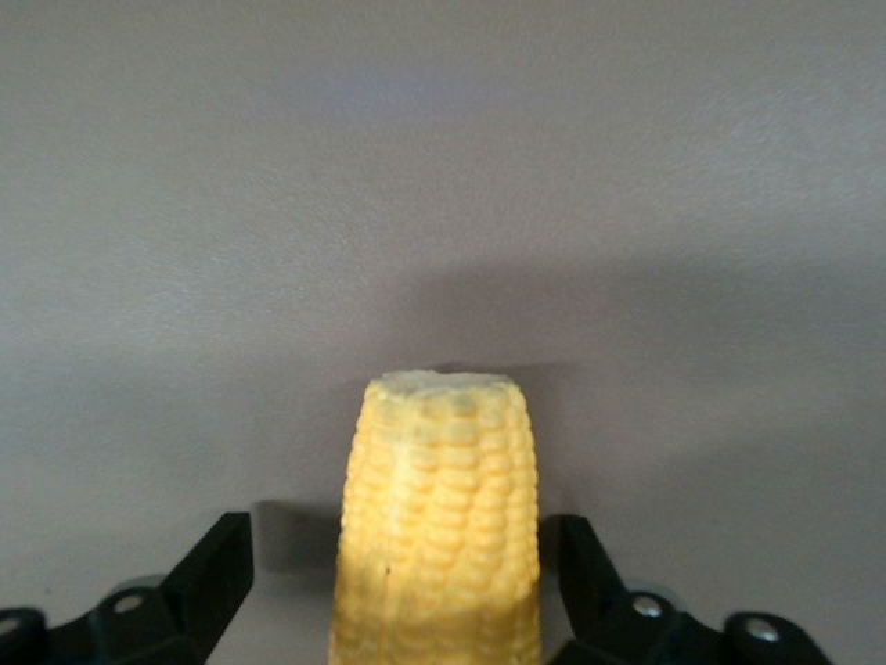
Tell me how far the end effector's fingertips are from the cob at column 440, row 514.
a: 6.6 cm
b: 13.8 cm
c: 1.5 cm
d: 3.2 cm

a

